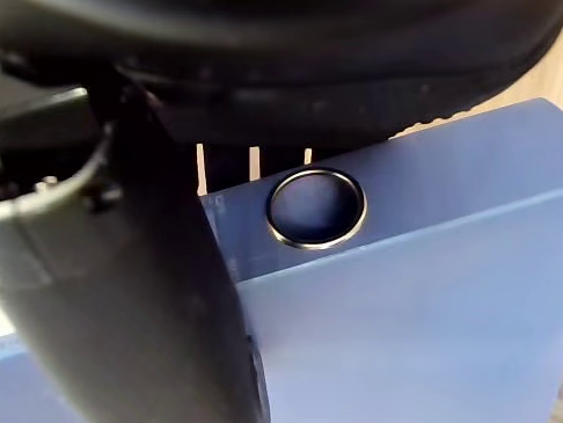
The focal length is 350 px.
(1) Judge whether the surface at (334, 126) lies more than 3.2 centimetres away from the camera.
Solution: Yes
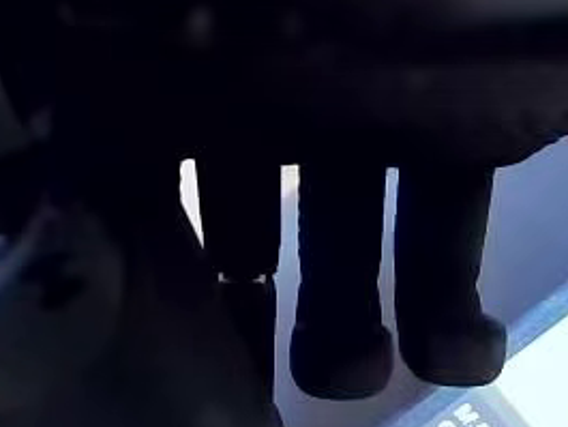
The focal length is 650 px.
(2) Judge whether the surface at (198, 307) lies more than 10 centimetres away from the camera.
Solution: No
